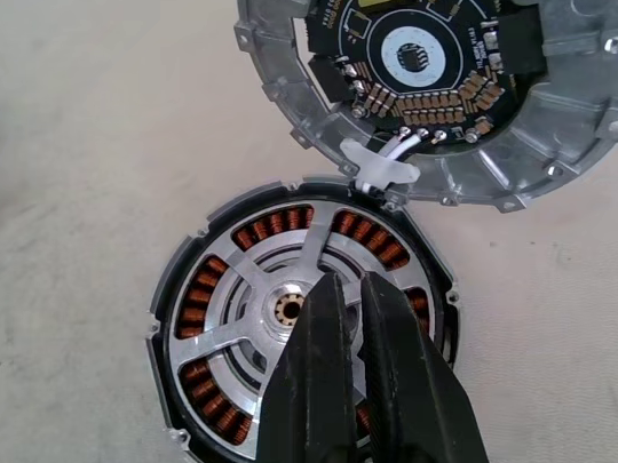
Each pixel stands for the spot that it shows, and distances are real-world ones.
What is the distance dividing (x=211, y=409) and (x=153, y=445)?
5.8 centimetres

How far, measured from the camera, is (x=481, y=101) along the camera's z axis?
0.095 metres

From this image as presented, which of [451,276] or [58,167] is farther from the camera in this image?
[58,167]

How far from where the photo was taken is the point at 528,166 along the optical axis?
91mm

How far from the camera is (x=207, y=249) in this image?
4.40 inches

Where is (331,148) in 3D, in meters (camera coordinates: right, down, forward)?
(0.006, -0.023, 0.122)

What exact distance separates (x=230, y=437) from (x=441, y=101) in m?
0.090

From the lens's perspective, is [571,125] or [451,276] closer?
[571,125]

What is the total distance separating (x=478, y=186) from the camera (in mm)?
99

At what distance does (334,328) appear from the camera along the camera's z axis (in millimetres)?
78

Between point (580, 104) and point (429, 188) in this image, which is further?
point (429, 188)

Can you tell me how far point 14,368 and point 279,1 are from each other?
166 millimetres

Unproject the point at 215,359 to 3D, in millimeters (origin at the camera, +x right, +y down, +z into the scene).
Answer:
(-22, 30, 107)

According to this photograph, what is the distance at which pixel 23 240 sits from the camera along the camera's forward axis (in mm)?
201

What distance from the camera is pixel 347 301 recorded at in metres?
0.113

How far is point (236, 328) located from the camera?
4.22 inches

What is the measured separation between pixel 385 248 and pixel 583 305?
0.077m

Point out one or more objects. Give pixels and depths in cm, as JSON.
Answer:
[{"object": "spoked rotor", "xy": [239, 303], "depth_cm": 11.0}, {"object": "motor housing", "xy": [195, 289], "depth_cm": 11.1}, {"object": "lid", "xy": [444, 63], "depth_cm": 9.6}]
